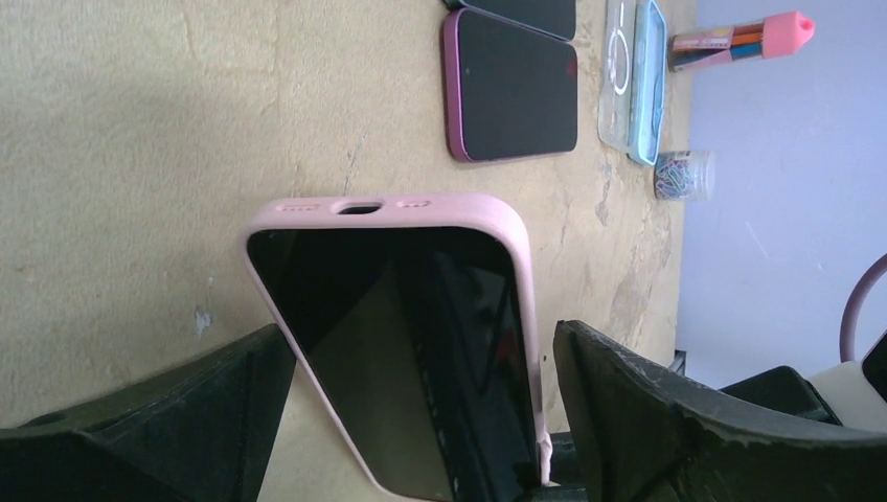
Input: Is the target, the blue case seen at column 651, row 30, left or right of where the fingers are?
Output: Right.
Input: Is the target, the pink-cased phone seen at column 475, row 211, left or right of where the fingers are?
Output: Right.
Input: Along the gripper's pointing direction, how far is the fingertip plane from the blue case? Round it.
Output: Roughly 39 cm.
